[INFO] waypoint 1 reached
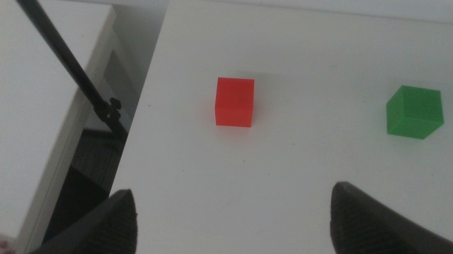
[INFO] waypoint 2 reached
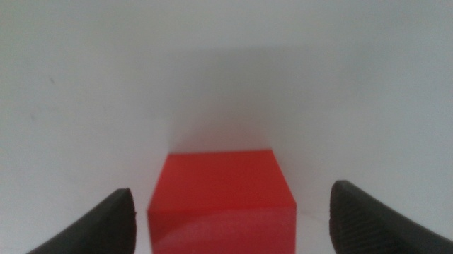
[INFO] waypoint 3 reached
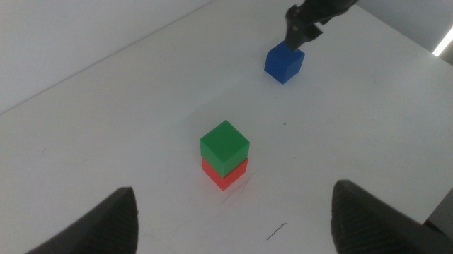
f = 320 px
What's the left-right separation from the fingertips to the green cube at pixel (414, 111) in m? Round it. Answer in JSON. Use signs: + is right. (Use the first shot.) {"right_m": 0.24}
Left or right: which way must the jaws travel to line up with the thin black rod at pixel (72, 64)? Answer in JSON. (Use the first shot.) {"value": "left"}
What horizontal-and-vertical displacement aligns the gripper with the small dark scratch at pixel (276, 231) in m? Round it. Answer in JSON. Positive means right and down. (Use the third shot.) {"right_m": 0.07, "down_m": 0.25}
